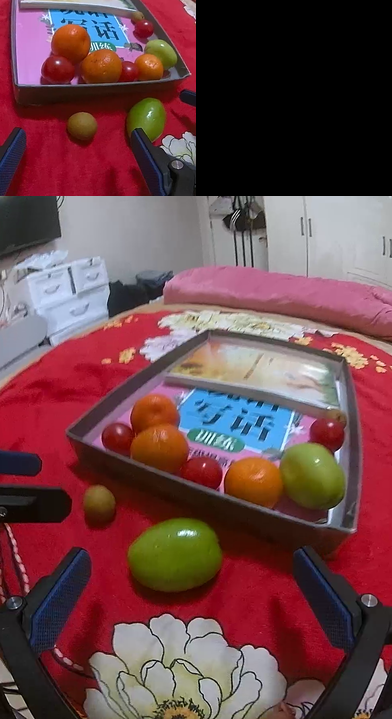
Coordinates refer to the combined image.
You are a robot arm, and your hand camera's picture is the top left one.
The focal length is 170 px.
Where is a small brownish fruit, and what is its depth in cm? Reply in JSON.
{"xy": [82, 126], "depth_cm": 14.5}
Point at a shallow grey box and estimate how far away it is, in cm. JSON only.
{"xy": [97, 89], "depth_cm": 15.5}
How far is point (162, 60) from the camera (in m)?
0.204
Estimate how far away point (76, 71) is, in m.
0.180
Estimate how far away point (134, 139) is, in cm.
11.0
